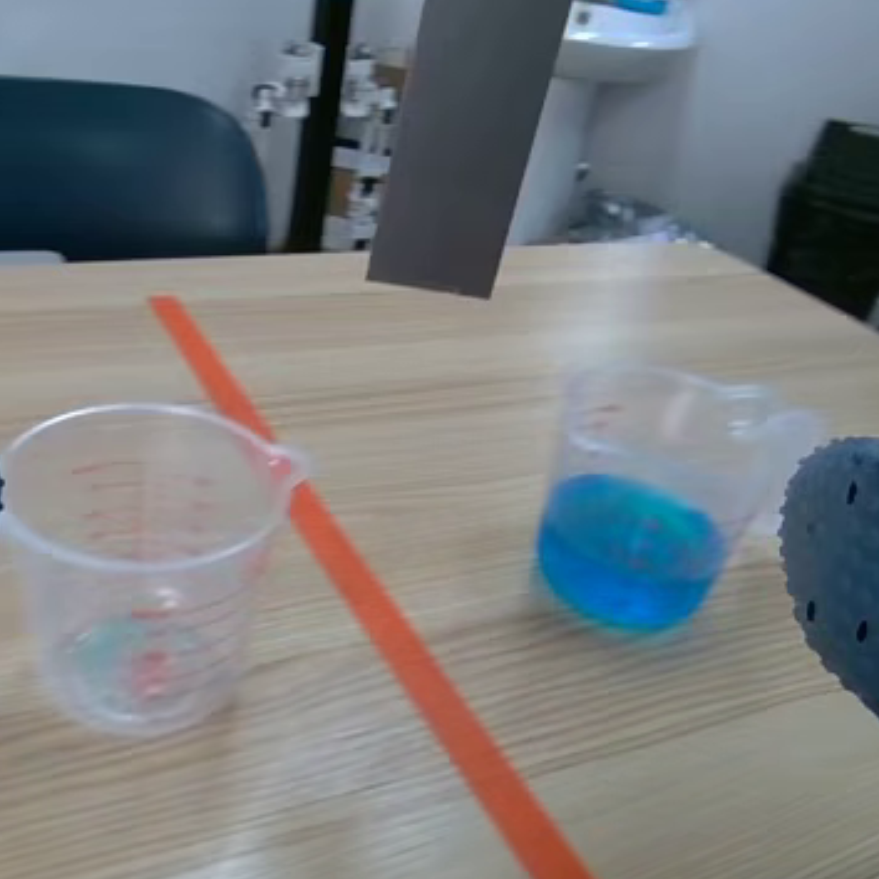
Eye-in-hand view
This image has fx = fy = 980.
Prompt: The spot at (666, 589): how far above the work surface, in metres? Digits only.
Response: 0.028

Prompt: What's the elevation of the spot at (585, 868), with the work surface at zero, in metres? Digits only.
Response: 0.000

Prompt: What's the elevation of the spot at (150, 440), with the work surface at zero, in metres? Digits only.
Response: 0.077

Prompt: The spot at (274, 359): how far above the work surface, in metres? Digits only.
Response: 0.000

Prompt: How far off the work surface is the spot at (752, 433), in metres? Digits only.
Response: 0.077

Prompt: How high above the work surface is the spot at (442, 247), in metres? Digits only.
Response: 0.155

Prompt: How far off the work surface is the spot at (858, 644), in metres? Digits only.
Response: 0.200

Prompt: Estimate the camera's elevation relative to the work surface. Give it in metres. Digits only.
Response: 0.259

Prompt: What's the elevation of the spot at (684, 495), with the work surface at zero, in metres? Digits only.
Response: 0.070

